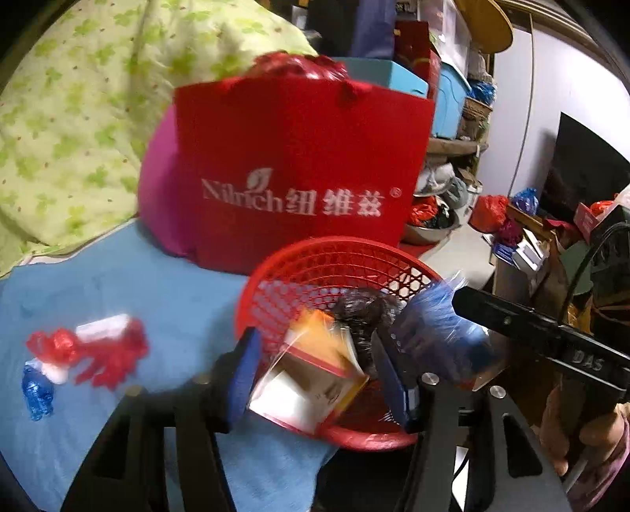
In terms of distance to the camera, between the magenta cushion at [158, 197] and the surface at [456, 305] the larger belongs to the magenta cushion at [158, 197].
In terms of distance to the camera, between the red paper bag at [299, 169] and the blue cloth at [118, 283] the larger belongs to the blue cloth.
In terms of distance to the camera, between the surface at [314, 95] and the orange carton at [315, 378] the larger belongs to the surface at [314, 95].
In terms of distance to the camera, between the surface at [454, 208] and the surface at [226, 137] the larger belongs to the surface at [454, 208].
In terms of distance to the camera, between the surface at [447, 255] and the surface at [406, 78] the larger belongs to the surface at [447, 255].
